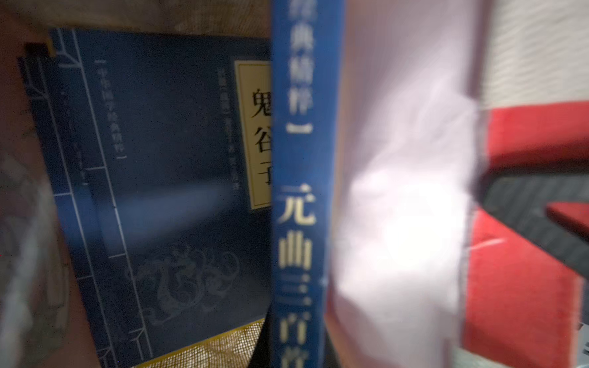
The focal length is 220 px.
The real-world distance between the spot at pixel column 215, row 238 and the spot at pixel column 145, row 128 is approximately 70 mm.
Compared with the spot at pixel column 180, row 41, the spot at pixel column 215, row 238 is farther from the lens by 23 mm.
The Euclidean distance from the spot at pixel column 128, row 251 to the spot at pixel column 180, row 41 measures 111 mm.
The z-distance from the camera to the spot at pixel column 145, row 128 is 116 mm.
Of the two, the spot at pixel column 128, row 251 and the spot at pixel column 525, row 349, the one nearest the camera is the spot at pixel column 525, row 349.
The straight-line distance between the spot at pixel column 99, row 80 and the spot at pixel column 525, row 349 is 200 mm.
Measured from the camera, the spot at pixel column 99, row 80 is 106 mm away.
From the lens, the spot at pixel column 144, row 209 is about 123 mm away.
